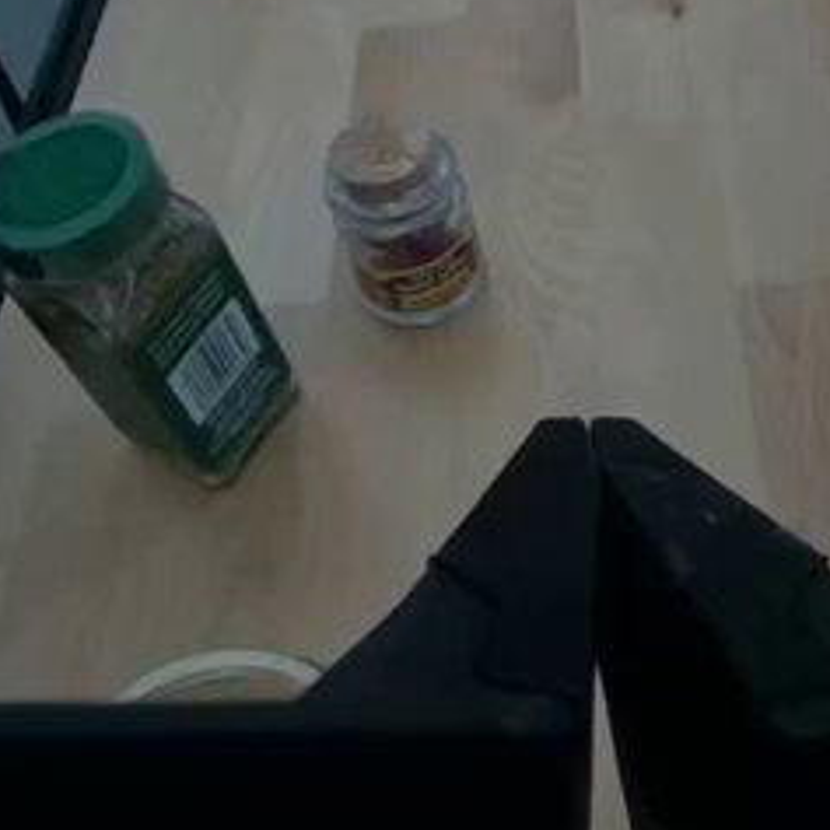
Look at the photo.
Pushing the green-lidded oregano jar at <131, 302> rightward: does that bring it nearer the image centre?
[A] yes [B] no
[A]
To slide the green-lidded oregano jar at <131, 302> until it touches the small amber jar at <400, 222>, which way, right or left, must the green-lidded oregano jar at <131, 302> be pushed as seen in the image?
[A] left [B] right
[B]
